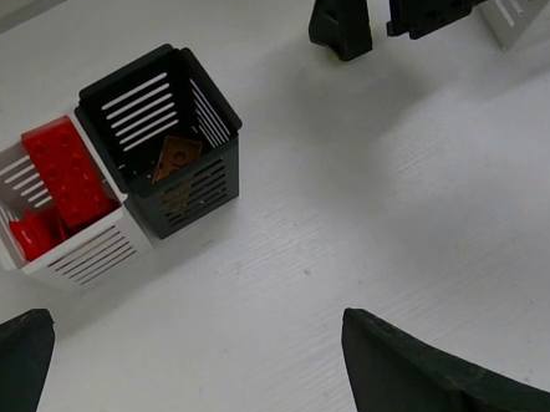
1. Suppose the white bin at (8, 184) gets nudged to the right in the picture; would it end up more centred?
yes
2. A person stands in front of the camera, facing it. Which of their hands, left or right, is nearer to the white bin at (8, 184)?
right
